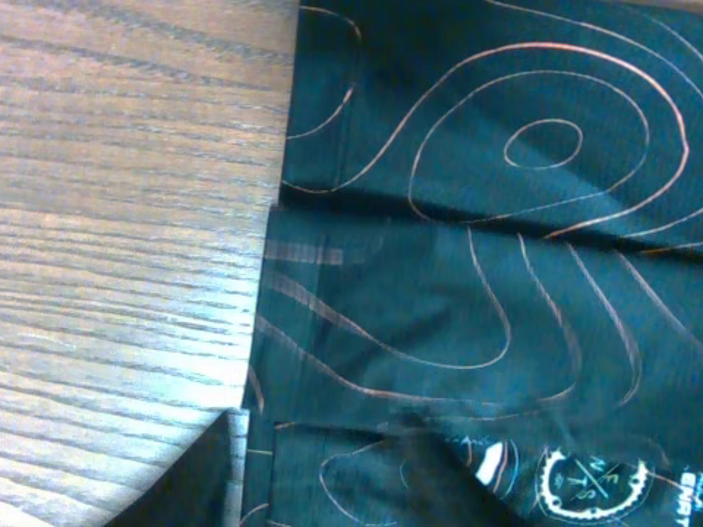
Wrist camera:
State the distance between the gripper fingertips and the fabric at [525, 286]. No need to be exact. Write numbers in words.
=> Ten centimetres
